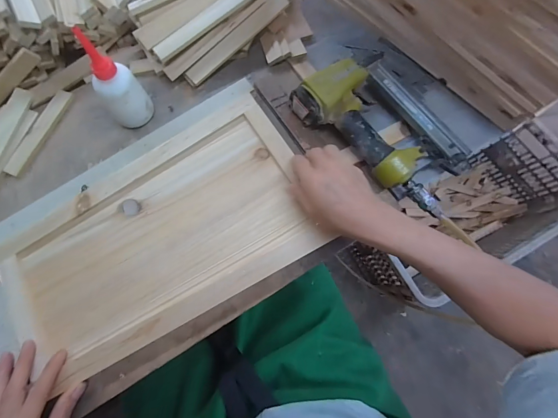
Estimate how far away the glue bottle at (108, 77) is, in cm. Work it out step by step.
Endpoints: (71, 27), (144, 125)
True span: about 16.9 cm
Apparent span = sqrt((144 - 71)^2 + (125 - 27)^2) = 122 px
Focal length: about 290 px
Depth = focal length * true span / apparent span = 290 * 16.9 / 122 = 40.2 cm
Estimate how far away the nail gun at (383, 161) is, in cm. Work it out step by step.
Endpoints: (352, 58), (435, 217)
True span: about 25.8 cm
Apparent span = sqrt((435 - 352)^2 + (217 - 58)^2) = 179 px
Depth = focal length * true span / apparent span = 290 * 25.8 / 179 = 41.8 cm
